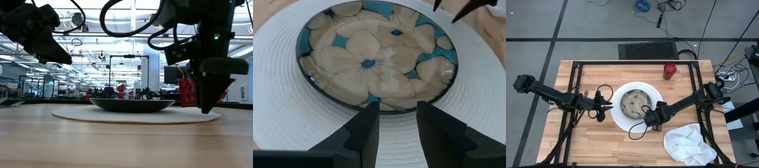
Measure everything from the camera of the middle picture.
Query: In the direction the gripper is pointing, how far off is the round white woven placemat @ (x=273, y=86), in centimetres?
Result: approx. 12.2 centimetres
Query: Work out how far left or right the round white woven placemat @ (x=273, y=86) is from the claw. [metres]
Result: left: 0.138 metres
